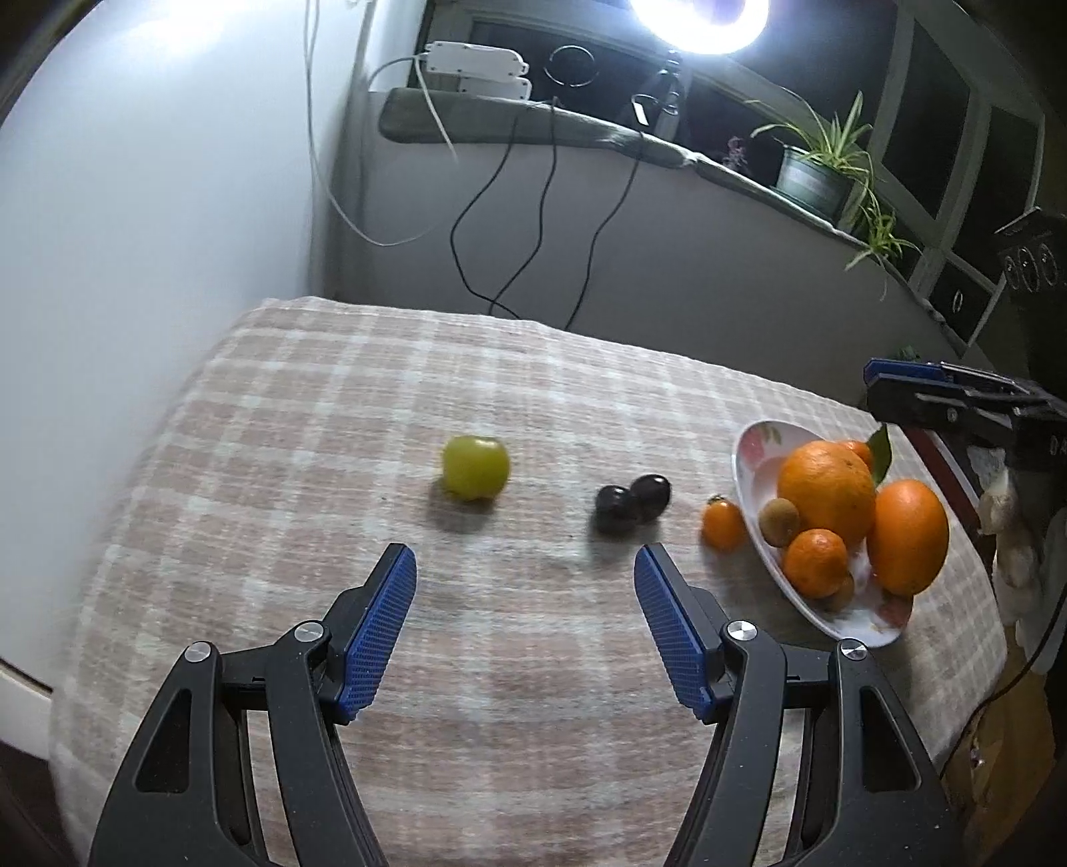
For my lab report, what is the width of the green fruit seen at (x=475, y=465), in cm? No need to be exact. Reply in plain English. For the green fruit seen at (x=475, y=465), the width is 3 centimeters.
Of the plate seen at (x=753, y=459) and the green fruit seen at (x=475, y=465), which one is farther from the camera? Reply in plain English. Comparing how far the green fruit seen at (x=475, y=465) and the plate seen at (x=753, y=459) are from the camera, the farther is the plate.
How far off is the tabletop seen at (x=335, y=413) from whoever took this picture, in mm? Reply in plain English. From the viewpoint of this photo, the tabletop seen at (x=335, y=413) is 218 millimeters away.
